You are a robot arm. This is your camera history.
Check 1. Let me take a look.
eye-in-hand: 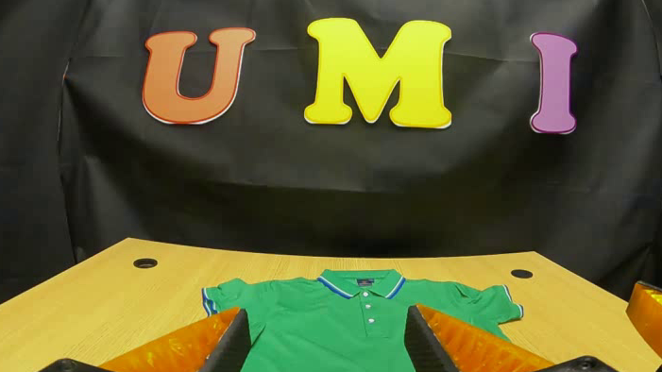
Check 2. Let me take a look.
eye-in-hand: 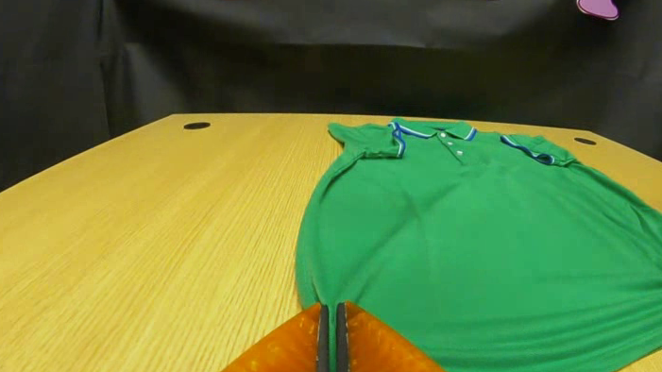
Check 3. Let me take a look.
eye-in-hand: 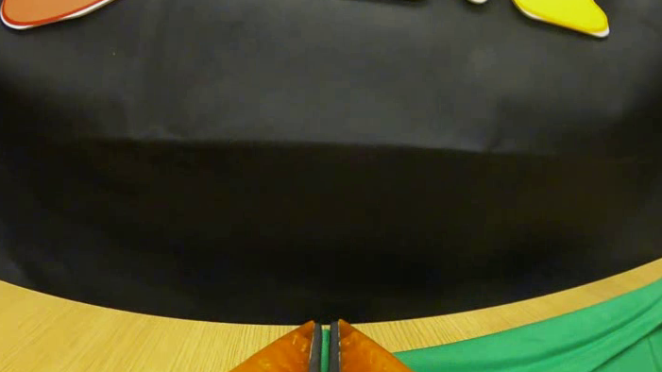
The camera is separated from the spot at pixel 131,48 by 6 inches.
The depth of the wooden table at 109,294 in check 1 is 15 inches.
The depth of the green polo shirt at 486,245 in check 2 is 8 inches.
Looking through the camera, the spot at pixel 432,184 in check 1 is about 25 inches away.
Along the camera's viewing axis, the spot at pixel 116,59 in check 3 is 6 inches out.
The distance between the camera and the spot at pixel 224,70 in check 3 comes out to 6 inches.
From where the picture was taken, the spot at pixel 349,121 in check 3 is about 6 inches away.
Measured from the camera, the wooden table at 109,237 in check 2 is 9 inches away.
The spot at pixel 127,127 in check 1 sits 24 inches from the camera.
